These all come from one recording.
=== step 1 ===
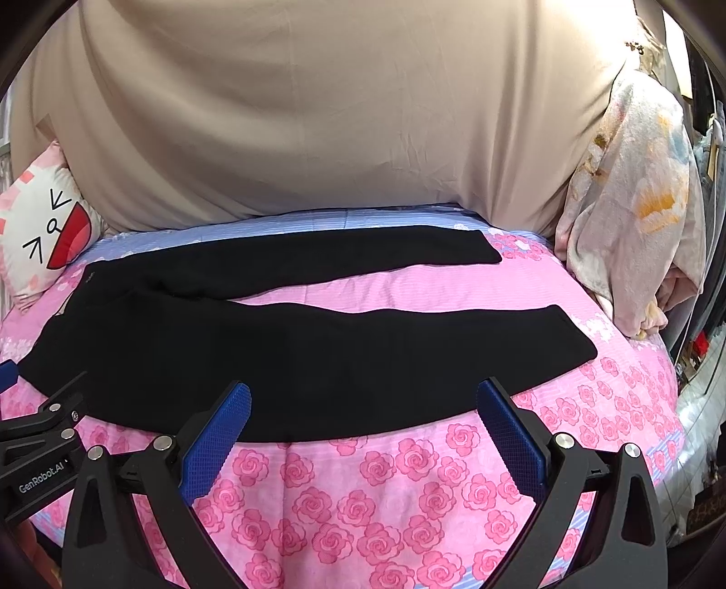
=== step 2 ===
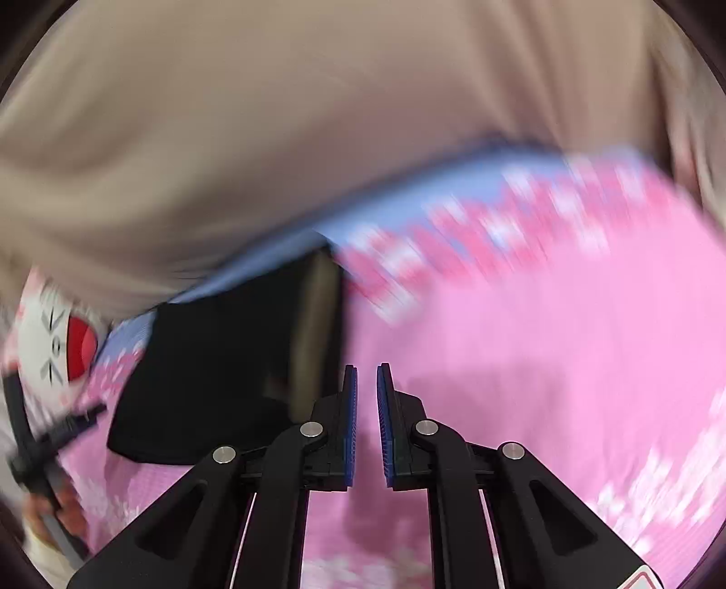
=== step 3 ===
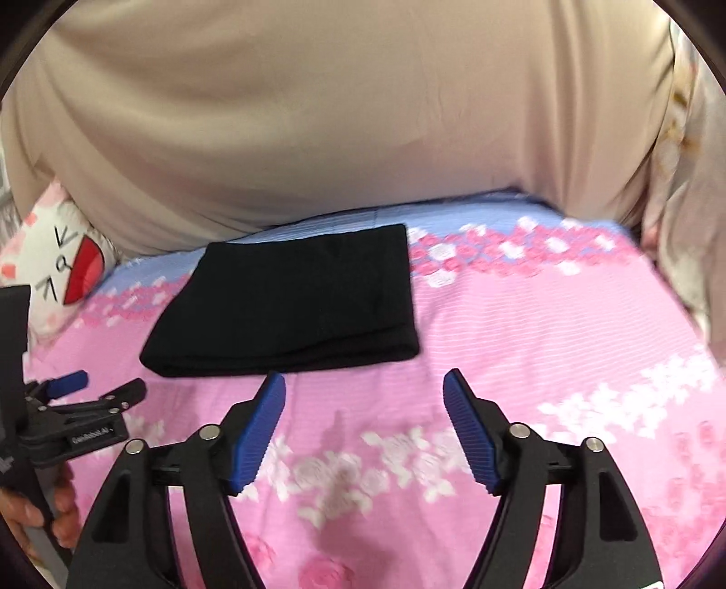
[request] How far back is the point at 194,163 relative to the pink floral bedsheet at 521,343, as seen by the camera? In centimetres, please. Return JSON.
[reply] {"result_cm": 8.1}
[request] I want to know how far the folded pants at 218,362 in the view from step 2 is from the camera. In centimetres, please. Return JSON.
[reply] {"result_cm": 21.6}
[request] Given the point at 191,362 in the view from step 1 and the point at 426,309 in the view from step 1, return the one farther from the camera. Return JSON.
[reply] {"result": "point at 426,309 in the view from step 1"}
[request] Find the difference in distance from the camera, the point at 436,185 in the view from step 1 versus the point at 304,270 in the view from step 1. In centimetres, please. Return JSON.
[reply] {"result_cm": 11.8}
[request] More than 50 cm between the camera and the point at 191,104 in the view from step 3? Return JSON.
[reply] {"result": false}
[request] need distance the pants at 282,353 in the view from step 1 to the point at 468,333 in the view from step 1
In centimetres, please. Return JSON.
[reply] {"result_cm": 22.7}
